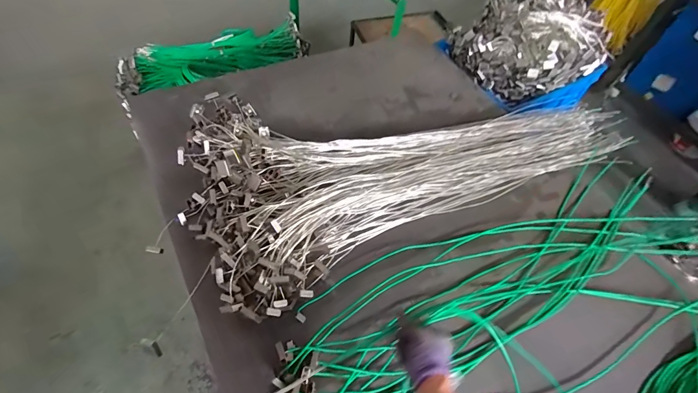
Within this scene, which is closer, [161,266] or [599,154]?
[599,154]

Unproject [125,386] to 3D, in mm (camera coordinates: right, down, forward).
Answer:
(-764, 647, 1240)

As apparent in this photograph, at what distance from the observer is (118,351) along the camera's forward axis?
1.295m

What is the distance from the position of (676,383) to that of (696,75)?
2250 mm

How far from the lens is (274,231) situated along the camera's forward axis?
68.7cm

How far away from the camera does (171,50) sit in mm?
1479

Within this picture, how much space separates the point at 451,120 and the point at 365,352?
70.6 centimetres

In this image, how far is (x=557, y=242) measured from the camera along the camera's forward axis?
0.837 metres

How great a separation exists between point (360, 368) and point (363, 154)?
1.555ft

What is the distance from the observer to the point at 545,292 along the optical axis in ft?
2.478

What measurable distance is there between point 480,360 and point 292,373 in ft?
1.135

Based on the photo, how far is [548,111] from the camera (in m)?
1.117

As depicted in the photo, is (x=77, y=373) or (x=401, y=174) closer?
(x=401, y=174)

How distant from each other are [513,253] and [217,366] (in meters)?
0.649

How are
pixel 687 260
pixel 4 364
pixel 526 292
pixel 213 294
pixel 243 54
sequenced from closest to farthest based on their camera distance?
pixel 213 294
pixel 526 292
pixel 687 260
pixel 4 364
pixel 243 54

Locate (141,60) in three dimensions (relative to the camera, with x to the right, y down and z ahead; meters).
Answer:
(-0.795, -0.520, 1.391)

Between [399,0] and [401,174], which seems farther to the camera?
[399,0]

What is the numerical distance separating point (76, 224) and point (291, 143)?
1.257 meters

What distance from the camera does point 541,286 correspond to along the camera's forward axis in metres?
0.763

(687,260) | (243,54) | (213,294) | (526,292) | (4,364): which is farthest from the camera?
(243,54)

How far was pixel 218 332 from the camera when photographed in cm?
68.0

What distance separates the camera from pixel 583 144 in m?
1.061

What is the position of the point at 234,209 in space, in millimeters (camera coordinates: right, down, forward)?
(-230, 25, 727)
